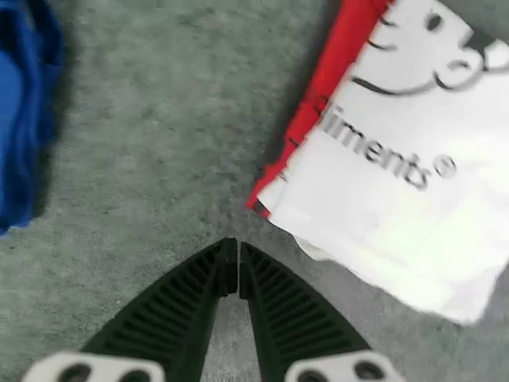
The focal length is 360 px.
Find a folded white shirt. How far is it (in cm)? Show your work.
Pixel: (390, 174)
Edges: (356, 275), (474, 31)
Size in pixels = √((474 - 356)² + (275 - 31)²) = 271 px
True size ≈ 15.8 cm
Distance = focal length × true size / size in pixels = 360 × 15.8 / 271 = 21.0 cm
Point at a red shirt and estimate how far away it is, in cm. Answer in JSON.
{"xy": [318, 104], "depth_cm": 23.1}
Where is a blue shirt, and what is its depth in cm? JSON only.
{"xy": [20, 118], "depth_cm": 22.1}
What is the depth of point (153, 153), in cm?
25.2
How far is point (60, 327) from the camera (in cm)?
26.4
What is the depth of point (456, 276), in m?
0.219
